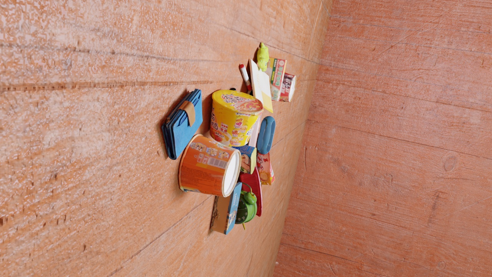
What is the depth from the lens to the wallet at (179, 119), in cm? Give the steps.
Edge pixels: (201, 92), (165, 146)
Real size parallel to the image plane ≈ 13.8 cm
Apparent size = √((201 − 165)² + (146 − 92)²) = 65 px
Focal length ≈ 350 px
Depth = focal length × real size ÷ apparent size = 350 × 13.8 ÷ 65 = 74.3 cm
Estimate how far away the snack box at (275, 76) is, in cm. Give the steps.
Edge pixels: (279, 58), (272, 99)
Real size parallel to the image plane ≈ 15.9 cm
Apparent size = √((279 − 272)² + (99 − 58)²) = 42 px
Depth = focal length × real size ÷ apparent size = 350 × 15.9 ÷ 42 = 132.5 cm
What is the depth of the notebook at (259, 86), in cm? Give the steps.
Edge pixels: (249, 59), (272, 112)
Real size parallel to the image plane ≈ 20.0 cm
Apparent size = √((272 − 249)² + (112 − 59)²) = 58 px
Depth = focal length × real size ÷ apparent size = 350 × 20.0 ÷ 58 = 120.7 cm
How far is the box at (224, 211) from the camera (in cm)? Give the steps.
Edge pixels: (237, 182), (227, 233)
Real size parallel to the image plane ≈ 17.3 cm
Apparent size = √((237 − 227)² + (233 − 182)²) = 52 px
Depth = focal length × real size ÷ apparent size = 350 × 17.3 ÷ 52 = 116.4 cm
